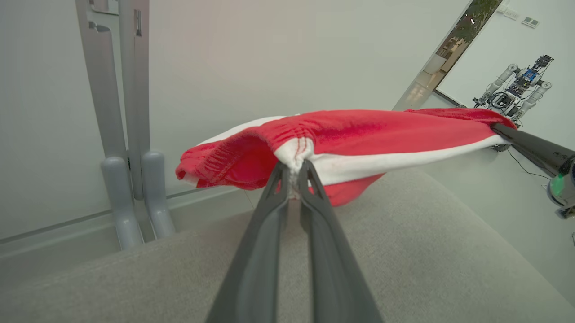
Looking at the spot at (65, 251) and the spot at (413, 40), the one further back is the spot at (413, 40).
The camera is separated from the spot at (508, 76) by 2131 mm.
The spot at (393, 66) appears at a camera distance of 748 mm.
